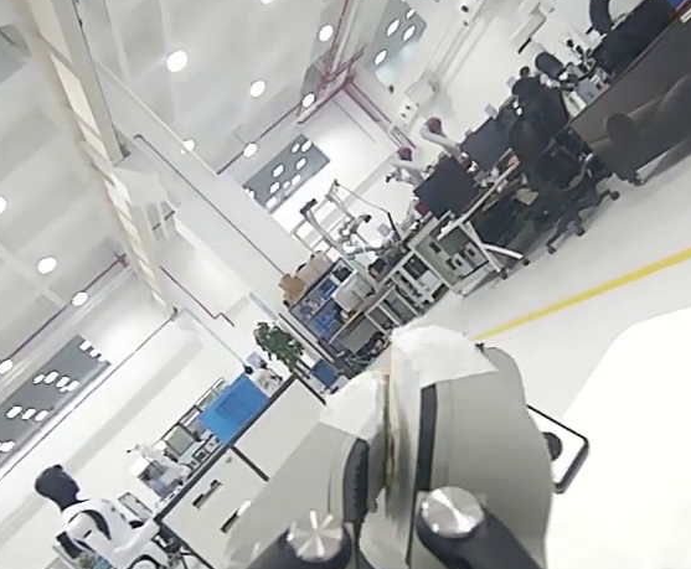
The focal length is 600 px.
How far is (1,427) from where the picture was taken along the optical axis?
6504 mm

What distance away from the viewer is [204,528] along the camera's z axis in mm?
2819

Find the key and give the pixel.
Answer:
(392, 453)

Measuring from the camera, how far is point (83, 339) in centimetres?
694.6

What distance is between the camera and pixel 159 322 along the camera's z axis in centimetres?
722.8

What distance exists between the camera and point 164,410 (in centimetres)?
688.1

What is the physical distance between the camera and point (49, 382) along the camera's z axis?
6733 millimetres

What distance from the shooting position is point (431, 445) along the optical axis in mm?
117
